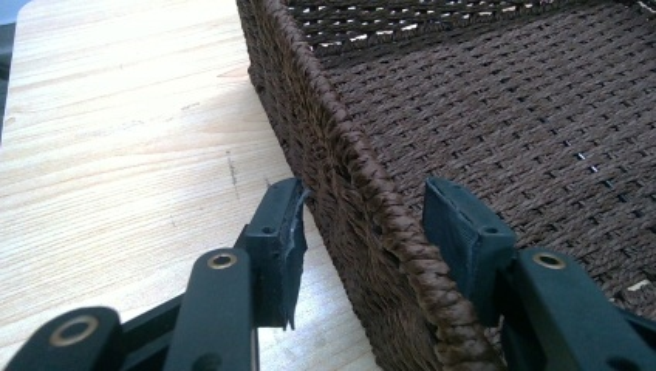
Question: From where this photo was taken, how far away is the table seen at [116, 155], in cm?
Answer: ~23.7 centimetres

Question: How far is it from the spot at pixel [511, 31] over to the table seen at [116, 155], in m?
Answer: ~0.340 metres

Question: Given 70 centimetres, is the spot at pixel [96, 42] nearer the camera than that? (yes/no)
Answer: yes

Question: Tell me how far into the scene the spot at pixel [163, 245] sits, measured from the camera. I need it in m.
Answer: ~0.202 metres

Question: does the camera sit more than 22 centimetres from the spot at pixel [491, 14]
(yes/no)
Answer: yes

